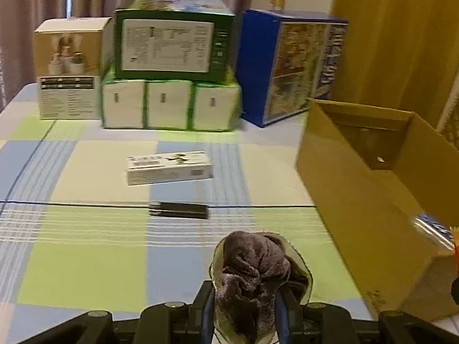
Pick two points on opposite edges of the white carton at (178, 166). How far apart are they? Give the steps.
Real span ≈ 12.5 cm
Edges: (127, 171), (211, 163)
Span in pixels = √((211 - 127)² + (171 - 163)²) = 84 px
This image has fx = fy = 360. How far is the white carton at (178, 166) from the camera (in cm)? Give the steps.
Distance from the camera = focal length × real span / span in pixels = 360 × 12.5 / 84 = 53.6 cm
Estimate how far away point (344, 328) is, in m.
0.088
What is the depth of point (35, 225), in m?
0.403
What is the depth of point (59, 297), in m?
0.331
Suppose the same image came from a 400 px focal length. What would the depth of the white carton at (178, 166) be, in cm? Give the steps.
Distance from the camera = focal length × real span / span in pixels = 400 × 12.5 / 84 = 59.5 cm
